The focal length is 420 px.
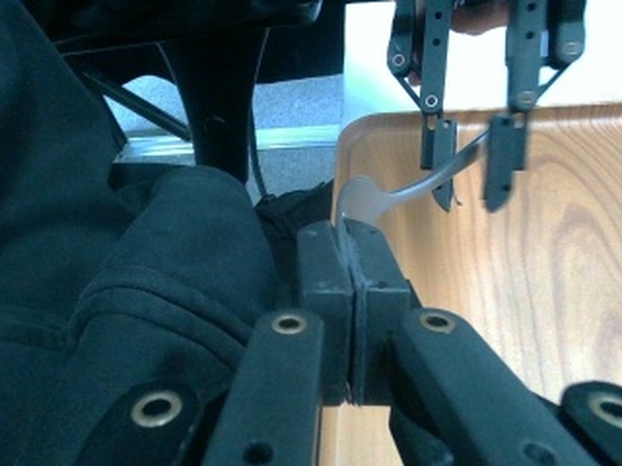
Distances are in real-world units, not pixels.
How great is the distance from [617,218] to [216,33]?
34.3cm

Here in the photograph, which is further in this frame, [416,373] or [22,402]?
[22,402]

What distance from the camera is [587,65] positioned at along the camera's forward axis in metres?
0.355

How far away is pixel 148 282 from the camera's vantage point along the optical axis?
0.191 m

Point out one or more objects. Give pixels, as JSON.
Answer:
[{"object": "thin silver metal utensil", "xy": [393, 195]}]

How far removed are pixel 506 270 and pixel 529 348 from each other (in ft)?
0.151

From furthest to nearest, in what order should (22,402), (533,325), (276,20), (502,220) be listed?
1. (276,20)
2. (502,220)
3. (533,325)
4. (22,402)

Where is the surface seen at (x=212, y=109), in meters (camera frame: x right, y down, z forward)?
(-0.110, -0.138, 0.468)

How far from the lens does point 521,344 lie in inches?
8.27

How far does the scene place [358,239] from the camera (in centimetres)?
10.7

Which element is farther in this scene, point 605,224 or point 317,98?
point 317,98

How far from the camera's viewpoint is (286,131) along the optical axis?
1.711 meters

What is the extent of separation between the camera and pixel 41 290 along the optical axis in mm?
216

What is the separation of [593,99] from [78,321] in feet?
1.242

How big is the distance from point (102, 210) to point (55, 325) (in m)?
0.092

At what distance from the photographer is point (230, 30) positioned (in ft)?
1.192

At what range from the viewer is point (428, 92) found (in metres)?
0.191

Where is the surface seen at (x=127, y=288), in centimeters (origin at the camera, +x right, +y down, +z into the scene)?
(-8.3, 2.5, 18.7)
